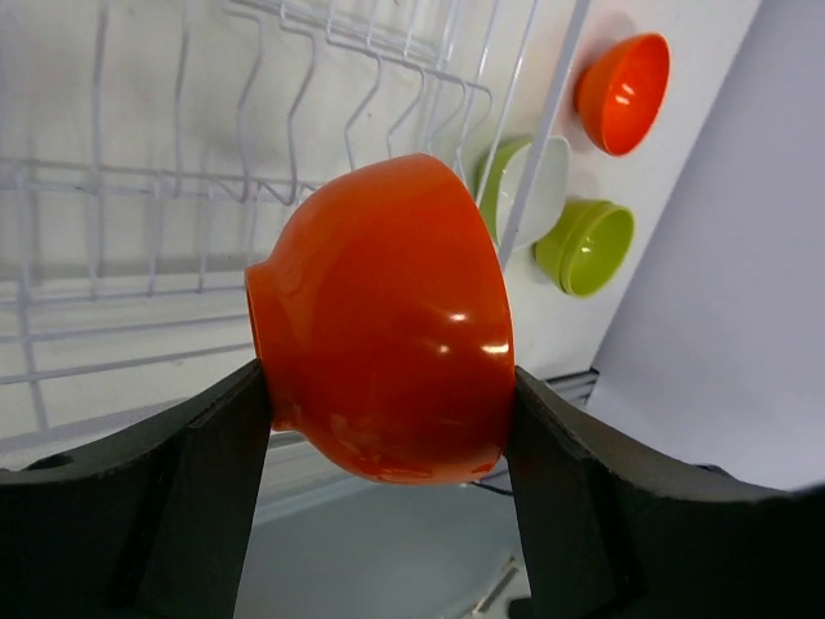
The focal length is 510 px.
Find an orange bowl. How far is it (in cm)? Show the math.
Location: (620, 123)
Opposite edges: (586, 128), (670, 58)
Size in the image = √((670 - 586)² + (128 - 58)²) = 109 px
True size ≈ 10.9 cm
Depth = focal length · true size / size in the image = 510 · 10.9 / 109 = 51.0 cm
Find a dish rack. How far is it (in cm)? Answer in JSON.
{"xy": [170, 128], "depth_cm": 28.6}
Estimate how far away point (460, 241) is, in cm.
12.7
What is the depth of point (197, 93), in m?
0.286
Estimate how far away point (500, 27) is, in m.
0.408
